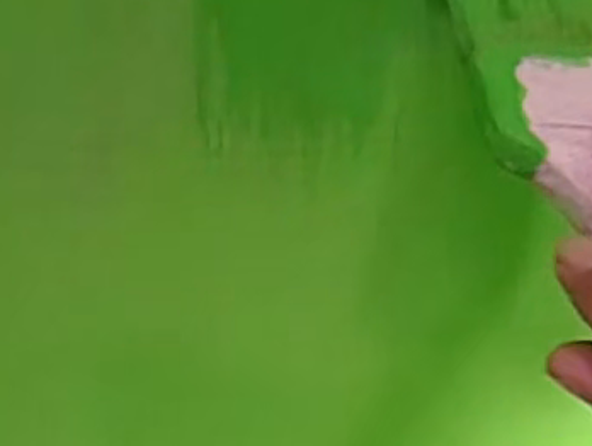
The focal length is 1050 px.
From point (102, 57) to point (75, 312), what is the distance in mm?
91

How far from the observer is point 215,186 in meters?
0.341

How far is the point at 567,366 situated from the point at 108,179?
0.152 meters

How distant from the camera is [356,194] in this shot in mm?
359

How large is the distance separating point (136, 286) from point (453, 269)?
117mm

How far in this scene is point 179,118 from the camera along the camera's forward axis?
12.64 inches

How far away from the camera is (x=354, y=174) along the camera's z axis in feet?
1.158

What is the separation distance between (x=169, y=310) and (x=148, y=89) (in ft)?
0.282

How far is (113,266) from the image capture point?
34.3 centimetres

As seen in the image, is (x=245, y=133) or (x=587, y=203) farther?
(x=245, y=133)

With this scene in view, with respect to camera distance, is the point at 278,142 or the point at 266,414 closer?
the point at 278,142

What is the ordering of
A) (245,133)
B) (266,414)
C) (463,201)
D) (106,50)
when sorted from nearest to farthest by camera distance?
1. (106,50)
2. (245,133)
3. (463,201)
4. (266,414)

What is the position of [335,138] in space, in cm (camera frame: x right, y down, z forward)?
(1.3, -2.8, 34.4)

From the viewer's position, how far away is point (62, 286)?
34.2 centimetres

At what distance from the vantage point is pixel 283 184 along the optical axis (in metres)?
0.350

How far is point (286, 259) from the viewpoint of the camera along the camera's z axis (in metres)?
0.367

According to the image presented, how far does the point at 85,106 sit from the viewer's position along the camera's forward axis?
0.309 meters

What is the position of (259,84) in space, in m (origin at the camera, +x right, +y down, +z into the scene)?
(-0.011, -0.043, 0.323)

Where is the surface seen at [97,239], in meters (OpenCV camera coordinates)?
(-0.063, 0.005, 0.336)

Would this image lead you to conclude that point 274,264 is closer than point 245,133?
No

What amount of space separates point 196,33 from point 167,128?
3.2 cm

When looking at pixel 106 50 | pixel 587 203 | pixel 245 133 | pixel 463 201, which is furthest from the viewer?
pixel 463 201

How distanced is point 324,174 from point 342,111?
2.4 centimetres
